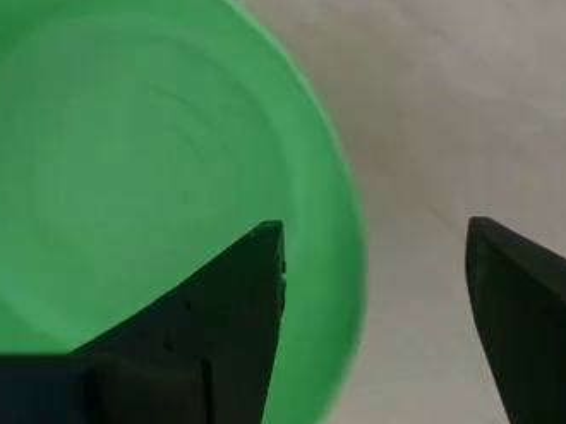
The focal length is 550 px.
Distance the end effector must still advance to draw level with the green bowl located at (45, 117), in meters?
About 0.03 meters
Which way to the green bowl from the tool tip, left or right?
Left
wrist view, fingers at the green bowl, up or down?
Up
